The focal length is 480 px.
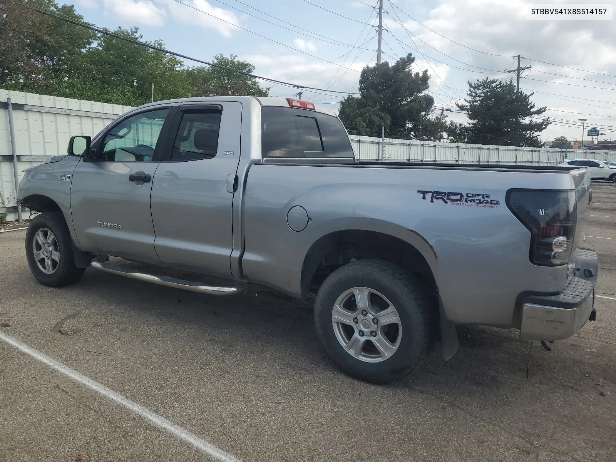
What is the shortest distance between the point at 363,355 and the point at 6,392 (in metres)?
2.38

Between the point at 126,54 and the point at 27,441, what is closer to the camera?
the point at 27,441

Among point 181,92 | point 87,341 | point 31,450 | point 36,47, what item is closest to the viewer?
point 31,450

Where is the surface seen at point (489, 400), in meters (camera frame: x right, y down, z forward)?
(1.18, 1.11, 3.12)

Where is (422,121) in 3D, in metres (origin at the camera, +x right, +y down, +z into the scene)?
(10.37, -9.91, 43.50)

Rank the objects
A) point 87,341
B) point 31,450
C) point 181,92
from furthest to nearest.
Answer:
point 181,92, point 87,341, point 31,450

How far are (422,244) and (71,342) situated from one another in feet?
9.66

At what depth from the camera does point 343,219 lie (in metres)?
3.25

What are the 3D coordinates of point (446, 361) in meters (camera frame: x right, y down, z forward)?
(1.05, 0.99, 3.64)

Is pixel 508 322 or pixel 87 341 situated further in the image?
pixel 87 341

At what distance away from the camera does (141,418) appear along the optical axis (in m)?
2.86

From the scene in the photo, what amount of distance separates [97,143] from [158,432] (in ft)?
10.6

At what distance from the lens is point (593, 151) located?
4262 cm

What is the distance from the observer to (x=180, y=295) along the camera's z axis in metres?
5.27

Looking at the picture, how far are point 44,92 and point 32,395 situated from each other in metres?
20.5

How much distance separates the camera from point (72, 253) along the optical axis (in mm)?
5152

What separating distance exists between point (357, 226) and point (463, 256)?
2.37 feet

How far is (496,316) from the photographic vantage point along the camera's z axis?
2857 millimetres

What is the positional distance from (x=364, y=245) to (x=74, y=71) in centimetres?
3865

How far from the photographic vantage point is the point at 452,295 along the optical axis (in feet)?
9.57

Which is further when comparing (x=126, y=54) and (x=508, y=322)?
(x=126, y=54)

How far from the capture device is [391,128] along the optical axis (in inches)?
1689

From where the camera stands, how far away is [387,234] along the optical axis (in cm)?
319
